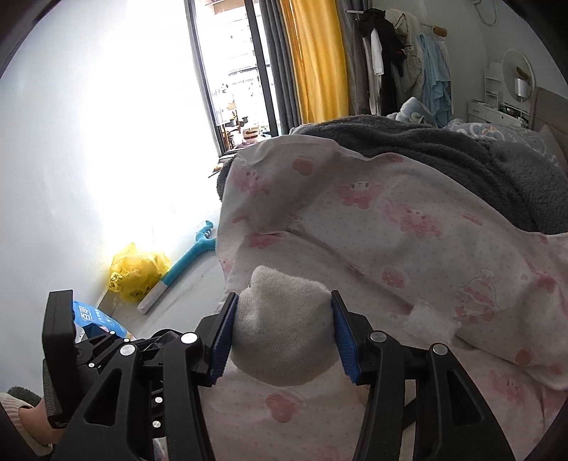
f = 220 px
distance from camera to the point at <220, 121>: 201.5 centimetres
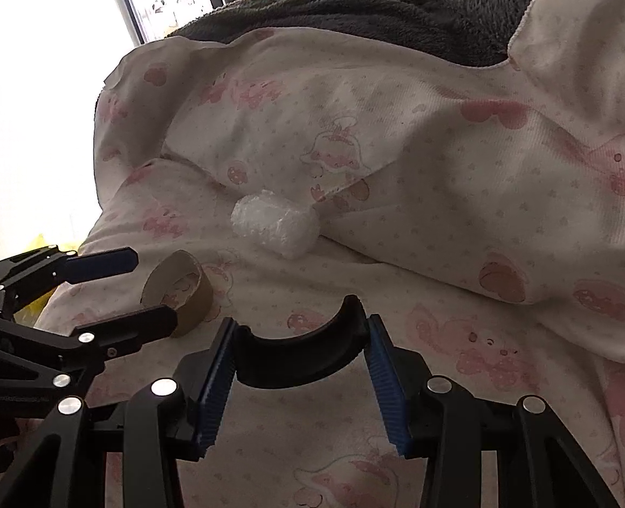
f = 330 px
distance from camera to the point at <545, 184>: 11.7 centimetres
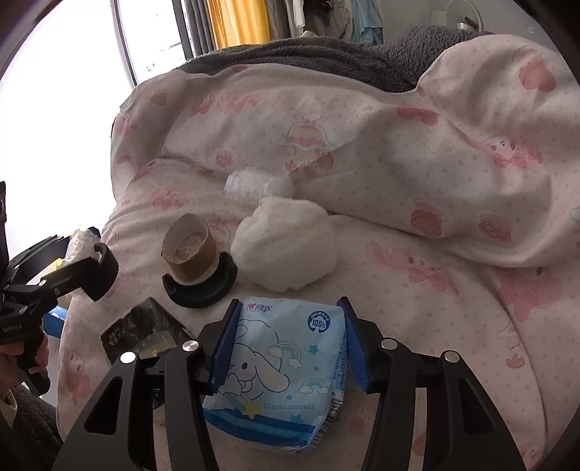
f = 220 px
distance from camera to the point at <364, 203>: 17.3 centimetres
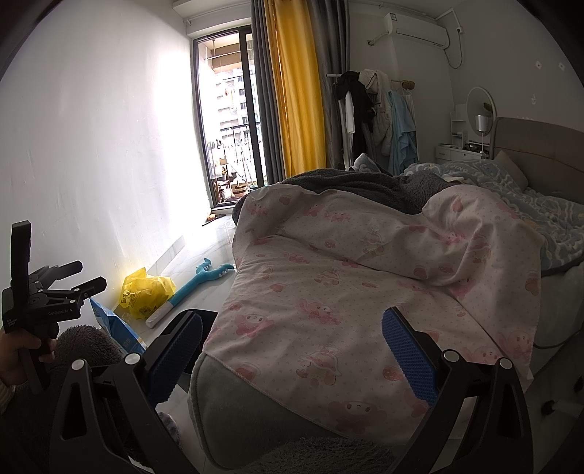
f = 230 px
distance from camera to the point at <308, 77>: 167.5 centimetres
